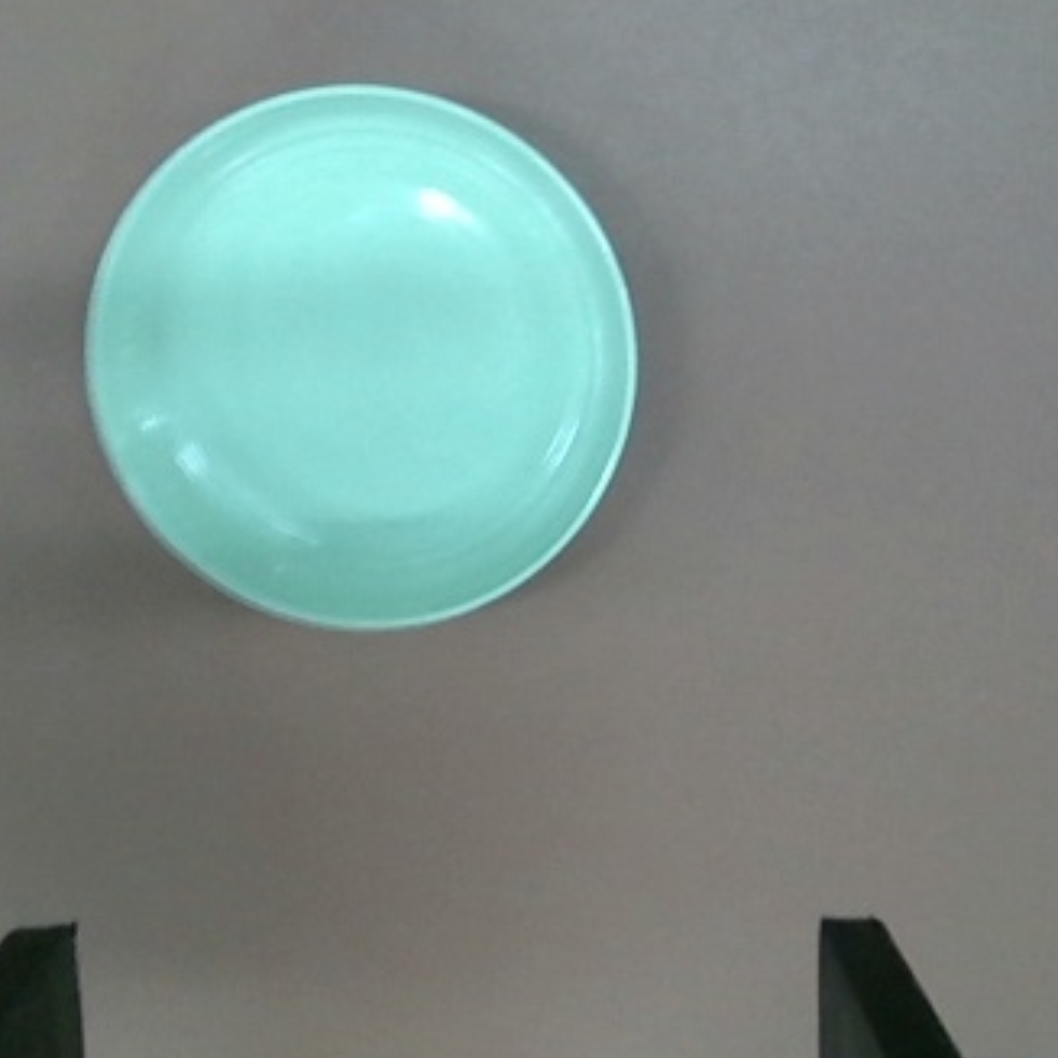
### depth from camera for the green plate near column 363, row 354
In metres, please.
Somewhere near 0.474 metres.

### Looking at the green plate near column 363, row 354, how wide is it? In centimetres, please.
Looks like 19.9 centimetres.

